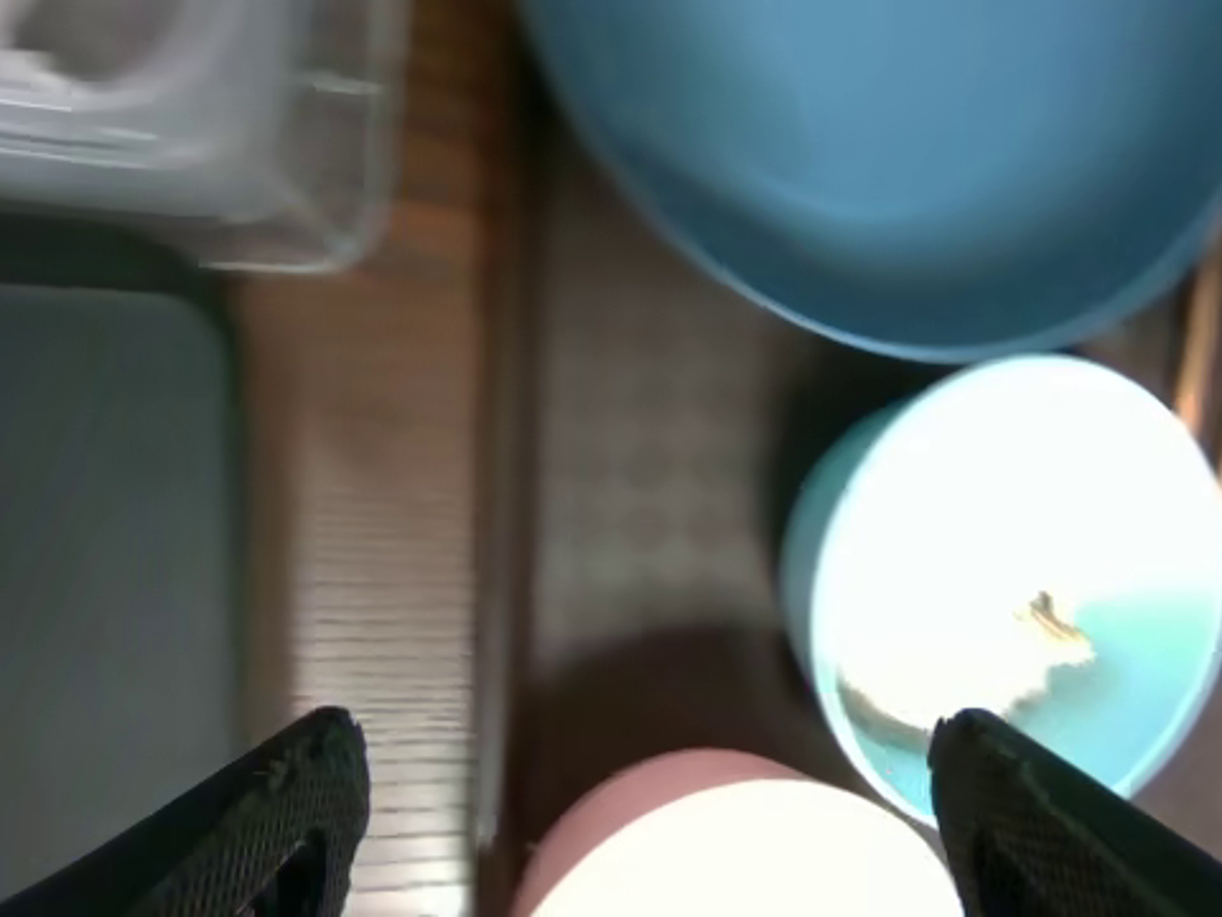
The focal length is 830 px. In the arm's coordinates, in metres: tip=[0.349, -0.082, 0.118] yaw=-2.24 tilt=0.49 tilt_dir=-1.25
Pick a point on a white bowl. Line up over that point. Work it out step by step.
White bowl: pixel (744, 854)
Spot straight below the gripper: (507, 567)
Gap right in the picture: about 0.048 m
Gap up in the picture: about -0.060 m
Picture right, in the arm's axes = (cos(yaw), sin(yaw)) = (cos(-2.24), sin(-2.24)) = (-0.620, -0.784)
Picture up, in the arm's axes = (-sin(yaw), cos(yaw)) = (0.784, -0.620)
Move = gap right * picture right + gap up * picture up = 0.048 * (-0.620, -0.784) + (-0.060) * (0.784, -0.620) = (-0.077, 0.000) m
Target = tip + move = (0.349, -0.082) + (-0.077, 0.000) = (0.272, -0.082) m
Length of the move = sqrt((-0.077)^2 + 0.000^2) = 0.077 m
Lined up to begin with (within 0.02 m)? 0.077 >= 0.02, so no
